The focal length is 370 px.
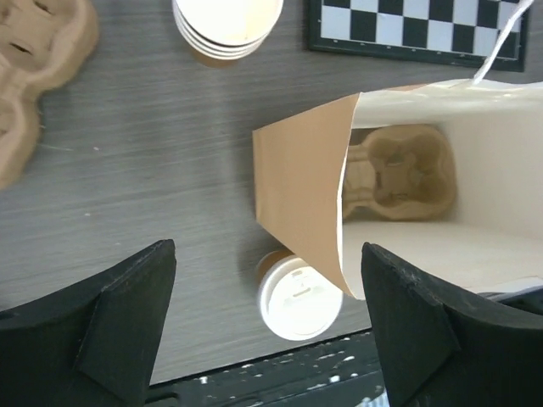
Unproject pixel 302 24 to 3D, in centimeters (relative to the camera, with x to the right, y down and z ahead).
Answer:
(3.7, -21.6, 44.0)

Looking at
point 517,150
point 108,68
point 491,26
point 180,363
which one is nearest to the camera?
point 517,150

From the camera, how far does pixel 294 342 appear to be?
48.2cm

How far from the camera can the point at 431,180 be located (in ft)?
1.378

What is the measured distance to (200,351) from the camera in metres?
0.453

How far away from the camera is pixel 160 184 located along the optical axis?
1.380 feet

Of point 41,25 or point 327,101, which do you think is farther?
point 327,101

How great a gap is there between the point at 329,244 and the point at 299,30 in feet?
1.075

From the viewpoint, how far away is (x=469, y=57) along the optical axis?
47.9cm

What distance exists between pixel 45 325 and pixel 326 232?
163 millimetres

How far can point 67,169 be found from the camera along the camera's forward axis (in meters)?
0.396

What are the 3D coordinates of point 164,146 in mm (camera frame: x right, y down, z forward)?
(-122, -65, 417)

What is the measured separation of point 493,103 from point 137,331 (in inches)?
11.57

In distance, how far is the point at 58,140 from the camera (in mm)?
391

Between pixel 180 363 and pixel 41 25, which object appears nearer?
pixel 41 25

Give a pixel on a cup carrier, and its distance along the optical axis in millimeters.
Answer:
(401,174), 451 millimeters

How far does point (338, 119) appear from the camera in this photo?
0.630 feet

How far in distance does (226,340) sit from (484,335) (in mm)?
433
